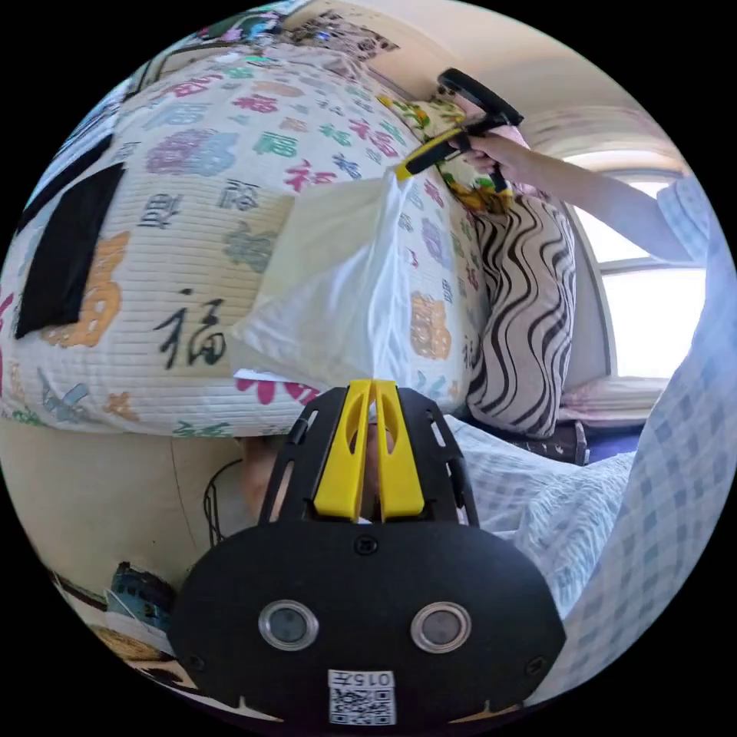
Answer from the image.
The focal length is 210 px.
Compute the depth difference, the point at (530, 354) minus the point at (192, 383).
~16.1 in.
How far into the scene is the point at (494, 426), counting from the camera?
~29.4 in.
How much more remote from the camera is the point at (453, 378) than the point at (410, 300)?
~5.2 in.
